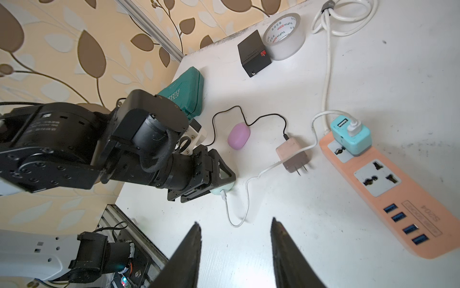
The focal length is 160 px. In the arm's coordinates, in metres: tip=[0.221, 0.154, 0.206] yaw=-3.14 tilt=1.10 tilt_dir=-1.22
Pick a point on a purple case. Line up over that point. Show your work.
Purple case: pixel (238, 135)
Spot straight below the gripper: (310, 239)
Gap right in the picture ≈ -0.110 m
Gap up in the picture ≈ 0.192 m
Picture right, in the arm's axes = (cos(yaw), sin(yaw)) = (cos(-3.14), sin(-3.14)) = (-1.000, -0.002)
Picture up, in the arm's axes = (-sin(yaw), cos(yaw)) = (0.002, -1.000)
Move = gap right * picture right + gap up * picture up = -0.110 * (-1.000, -0.002) + 0.192 * (0.002, -1.000) = (0.110, -0.192) m
New position = tip + move = (0.221, 0.154) + (0.110, -0.192) = (0.331, -0.038) m
Distance to move = sqrt(0.110^2 + (-0.192)^2) = 0.221 m
Lined up already (within 0.02 m)? 0.221 >= 0.02, so no
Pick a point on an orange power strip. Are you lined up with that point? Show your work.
Orange power strip: pixel (420, 197)
Spot straight below the gripper: (310, 239)
Gap right in the picture ≈ 0.125 m
Gap up in the picture ≈ 0.036 m
Picture right, in the arm's axes = (cos(yaw), sin(yaw)) = (cos(-3.14), sin(-3.14)) = (-1.000, -0.002)
Picture up, in the arm's axes = (-sin(yaw), cos(yaw)) = (0.002, -1.000)
Move = gap right * picture right + gap up * picture up = 0.125 * (-1.000, -0.002) + 0.036 * (0.002, -1.000) = (-0.125, -0.036) m
New position = tip + move = (0.221, 0.154) + (-0.125, -0.036) = (0.096, 0.118) m
Distance to move = sqrt((-0.125)^2 + (-0.036)^2) = 0.130 m
Lined up (within 0.02 m)? 0.130 >= 0.02, so no
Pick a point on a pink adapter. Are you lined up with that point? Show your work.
Pink adapter: pixel (288, 148)
Spot straight below the gripper: (310, 239)
Gap right in the picture ≈ -0.004 m
Gap up in the picture ≈ 0.130 m
Picture right, in the arm's axes = (cos(yaw), sin(yaw)) = (cos(-3.14), sin(-3.14)) = (-1.000, -0.002)
Picture up, in the arm's axes = (-sin(yaw), cos(yaw)) = (0.002, -1.000)
Move = gap right * picture right + gap up * picture up = -0.004 * (-1.000, -0.002) + 0.130 * (0.002, -1.000) = (0.004, -0.130) m
New position = tip + move = (0.221, 0.154) + (0.004, -0.130) = (0.225, 0.024) m
Distance to move = sqrt(0.004^2 + (-0.130)^2) = 0.130 m
Lined up (within 0.02 m)? 0.130 >= 0.02, so no
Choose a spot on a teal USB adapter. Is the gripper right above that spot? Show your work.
Teal USB adapter: pixel (351, 135)
Spot straight below the gripper: (310, 239)
Gap right in the picture ≈ 0.083 m
Gap up in the picture ≈ 0.099 m
Picture right, in the arm's axes = (cos(yaw), sin(yaw)) = (cos(-3.14), sin(-3.14)) = (-1.000, -0.002)
Picture up, in the arm's axes = (-sin(yaw), cos(yaw)) = (0.002, -1.000)
Move = gap right * picture right + gap up * picture up = 0.083 * (-1.000, -0.002) + 0.099 * (0.002, -1.000) = (-0.083, -0.099) m
New position = tip + move = (0.221, 0.154) + (-0.083, -0.099) = (0.138, 0.055) m
Distance to move = sqrt((-0.083)^2 + (-0.099)^2) = 0.129 m
Lined up (within 0.02 m)? 0.129 >= 0.02, so no
